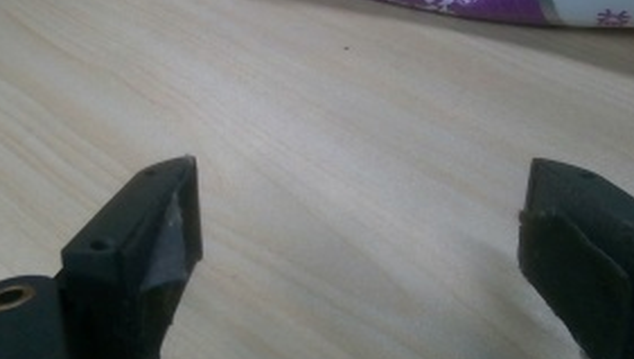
dist the surface at column 601, row 86 to the surface at column 271, row 123: 0.095 meters
Euclidean the surface at column 71, row 269–the surface at column 425, row 75: 0.113 meters
the surface at column 601, row 86 depth value: 0.136 meters
the surface at column 64, row 41/the surface at column 107, row 303 closer to camera: the surface at column 107, row 303
the surface at column 71, row 269 camera range: 0.065 meters
depth at the surface at column 423, row 25: 0.154 meters
measured distance the surface at column 423, row 25 to the surface at column 64, row 41: 0.127 meters
